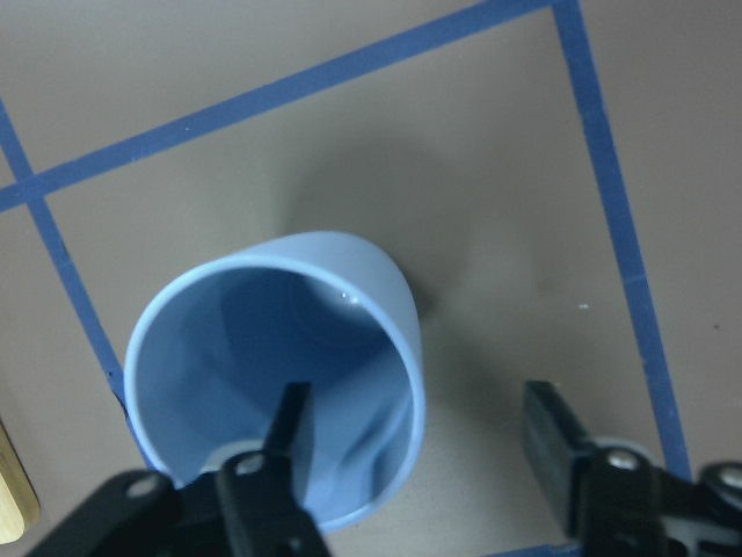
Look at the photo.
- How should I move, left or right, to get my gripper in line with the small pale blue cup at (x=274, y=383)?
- Left.
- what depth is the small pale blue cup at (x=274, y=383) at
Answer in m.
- Approximately 0.201 m.
